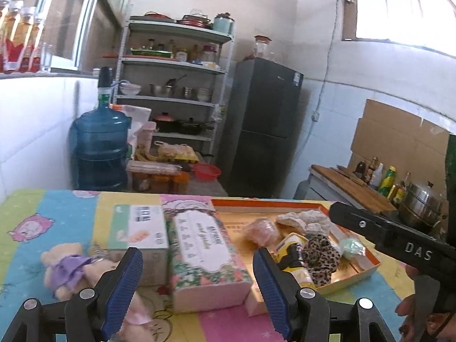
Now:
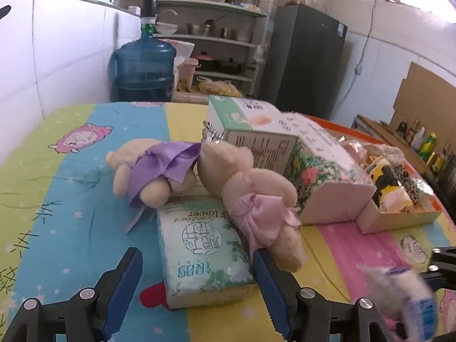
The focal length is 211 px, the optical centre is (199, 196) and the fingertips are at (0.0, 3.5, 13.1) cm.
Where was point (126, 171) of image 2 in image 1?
[50, 272]
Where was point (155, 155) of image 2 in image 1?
[63, 267]
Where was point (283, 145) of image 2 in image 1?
[156, 256]
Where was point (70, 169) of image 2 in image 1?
[21, 258]
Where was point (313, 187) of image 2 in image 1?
[173, 291]
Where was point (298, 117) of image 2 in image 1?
[192, 216]
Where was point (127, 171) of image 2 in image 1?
[51, 273]
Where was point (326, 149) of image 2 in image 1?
[199, 253]
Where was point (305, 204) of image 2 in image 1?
[173, 301]
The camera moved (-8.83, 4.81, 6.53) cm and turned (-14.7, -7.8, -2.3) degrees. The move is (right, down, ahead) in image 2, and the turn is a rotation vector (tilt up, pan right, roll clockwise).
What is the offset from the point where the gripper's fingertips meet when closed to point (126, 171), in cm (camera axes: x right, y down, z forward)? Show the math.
Match in image 1: (50, 272)
Lens distortion: too large to triangulate
Estimated depth ≈ 15.4 cm
Right of the camera ≈ -5.6 cm
Down from the camera ≈ -1.9 cm
Offset = (right, down, depth) - fingertips = (-5.6, -1.9, 15.4) - (0.0, 3.5, 13.1) = (-5.6, -5.4, 2.3) cm
Would closing now pinch that exact spot? no
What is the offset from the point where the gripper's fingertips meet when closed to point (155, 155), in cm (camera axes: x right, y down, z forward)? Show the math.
Match in image 1: (63, 267)
Lens distortion: too large to triangulate
Estimated depth ≈ 14.2 cm
Right of the camera = (x - centre x) × depth / focal length = (155 - 199) × 14.2 / 211 = -3.0 cm
Down from the camera = (y - centre y) × depth / focal length = (155 - 196) × 14.2 / 211 = -2.8 cm
Offset = (right, down, depth) - fingertips = (-3.0, -2.8, 14.2) - (0.0, 3.5, 13.1) = (-3.0, -6.3, 1.1) cm
Would closing now pinch that exact spot? no
